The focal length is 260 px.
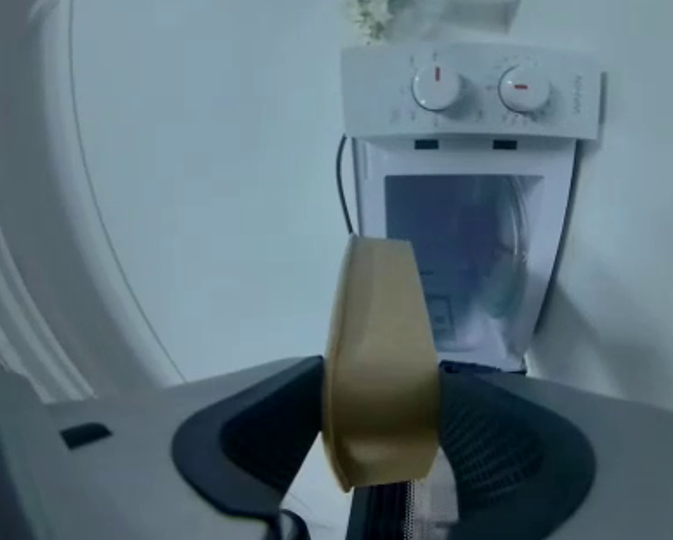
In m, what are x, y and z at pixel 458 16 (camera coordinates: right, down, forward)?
(0.213, -0.469, 0.316)

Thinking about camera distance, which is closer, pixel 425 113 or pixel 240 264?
pixel 425 113

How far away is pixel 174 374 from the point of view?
1.557m

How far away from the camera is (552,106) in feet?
0.518

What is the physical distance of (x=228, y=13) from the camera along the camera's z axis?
1.473ft

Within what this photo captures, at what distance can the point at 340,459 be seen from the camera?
99mm

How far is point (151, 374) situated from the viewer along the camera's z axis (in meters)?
1.729

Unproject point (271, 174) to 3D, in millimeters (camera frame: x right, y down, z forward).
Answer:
(-172, -241, 646)

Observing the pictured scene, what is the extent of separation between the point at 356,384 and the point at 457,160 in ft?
0.785

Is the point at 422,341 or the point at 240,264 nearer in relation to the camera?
the point at 422,341

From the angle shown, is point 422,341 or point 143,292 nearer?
point 422,341

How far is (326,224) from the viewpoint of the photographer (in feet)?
2.218

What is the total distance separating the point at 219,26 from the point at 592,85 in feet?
2.530

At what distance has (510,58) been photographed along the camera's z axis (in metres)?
0.150

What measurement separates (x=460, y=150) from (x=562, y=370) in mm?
318

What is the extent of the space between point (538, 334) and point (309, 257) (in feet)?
1.918

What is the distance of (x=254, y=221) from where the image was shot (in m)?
0.741

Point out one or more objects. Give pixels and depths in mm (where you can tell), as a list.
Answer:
- container (380, 362): 101 mm
- microwave (476, 224)
